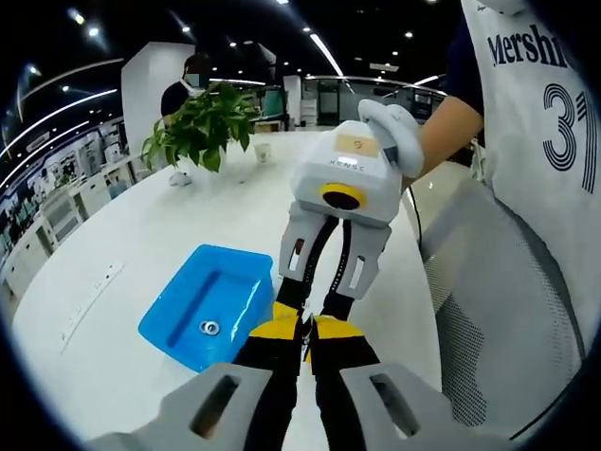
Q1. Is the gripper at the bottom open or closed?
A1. Closed, or nearly closed.

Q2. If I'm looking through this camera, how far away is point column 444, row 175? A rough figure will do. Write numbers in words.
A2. three hundred one centimetres

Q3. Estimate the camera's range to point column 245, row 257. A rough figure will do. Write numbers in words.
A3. twenty-six centimetres

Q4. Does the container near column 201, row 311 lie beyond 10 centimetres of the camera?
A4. yes

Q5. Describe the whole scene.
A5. A white table in a bright, open office holds a shallow blue tray with a small metal ring-shaped part inside, and a leafy green plant stands toward the back. A white handheld gripper with yellow-and-black fingertips is held over the table, its tips meeting those of the gripper at the bottom of the view. A person in a white jersey with the number 31 is on the right, and another person is in the background behind the plant.

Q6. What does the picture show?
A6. Two grippers meet tip to tip over a white table beside a blue tray holding a small metal ring-shaped part, with a person in a white jersey on the right.

